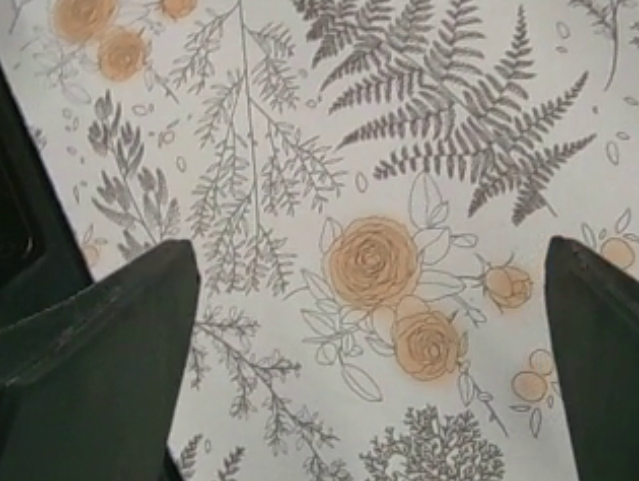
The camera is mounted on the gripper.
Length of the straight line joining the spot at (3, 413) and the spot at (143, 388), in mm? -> approximately 44 mm
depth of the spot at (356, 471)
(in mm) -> approximately 319 mm
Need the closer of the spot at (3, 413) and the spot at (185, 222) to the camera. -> the spot at (3, 413)
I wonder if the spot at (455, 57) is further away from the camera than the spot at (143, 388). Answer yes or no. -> yes
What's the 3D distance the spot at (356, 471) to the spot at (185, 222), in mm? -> approximately 134 mm
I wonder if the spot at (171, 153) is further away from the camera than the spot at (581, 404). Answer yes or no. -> yes
